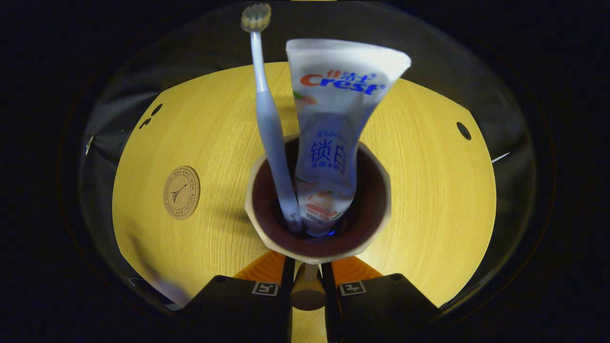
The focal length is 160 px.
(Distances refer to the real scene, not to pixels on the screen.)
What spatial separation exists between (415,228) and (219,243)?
0.249 m

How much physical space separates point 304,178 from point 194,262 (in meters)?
0.220

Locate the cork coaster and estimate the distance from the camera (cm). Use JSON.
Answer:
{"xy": [181, 192], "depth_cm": 17.2}

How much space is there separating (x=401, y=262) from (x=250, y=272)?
17.4 centimetres

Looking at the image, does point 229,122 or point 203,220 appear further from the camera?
point 229,122

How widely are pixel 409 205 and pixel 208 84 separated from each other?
50.7 cm

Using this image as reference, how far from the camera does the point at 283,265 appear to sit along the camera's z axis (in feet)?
0.309

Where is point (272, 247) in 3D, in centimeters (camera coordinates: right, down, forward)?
(-1.6, 3.8, 6.4)

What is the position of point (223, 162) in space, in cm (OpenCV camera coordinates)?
(-11.3, -2.1, 18.9)

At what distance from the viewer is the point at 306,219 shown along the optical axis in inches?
3.82

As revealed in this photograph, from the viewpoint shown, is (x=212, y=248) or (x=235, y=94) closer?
(x=212, y=248)

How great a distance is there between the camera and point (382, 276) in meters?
0.064

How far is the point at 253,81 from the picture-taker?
251mm

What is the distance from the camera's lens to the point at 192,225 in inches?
6.29

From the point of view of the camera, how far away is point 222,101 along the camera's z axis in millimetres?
233

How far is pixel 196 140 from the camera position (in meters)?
0.205

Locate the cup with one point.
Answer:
[318,247]

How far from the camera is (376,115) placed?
206 millimetres

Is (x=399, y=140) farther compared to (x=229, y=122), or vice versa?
(x=229, y=122)
